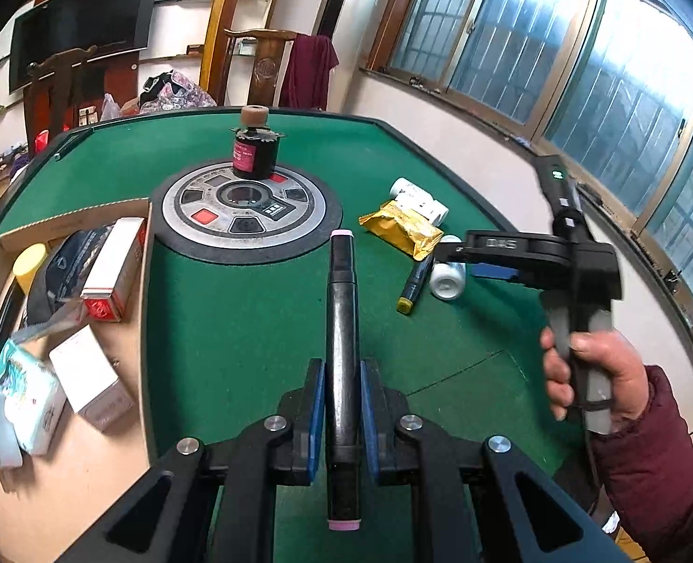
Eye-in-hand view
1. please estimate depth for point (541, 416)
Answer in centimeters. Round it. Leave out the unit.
20
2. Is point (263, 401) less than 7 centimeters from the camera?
Nope
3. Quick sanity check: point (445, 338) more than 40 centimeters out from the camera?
Nope
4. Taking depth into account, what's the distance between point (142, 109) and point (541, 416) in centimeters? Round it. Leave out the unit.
216
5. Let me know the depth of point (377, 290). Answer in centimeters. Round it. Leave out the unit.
26
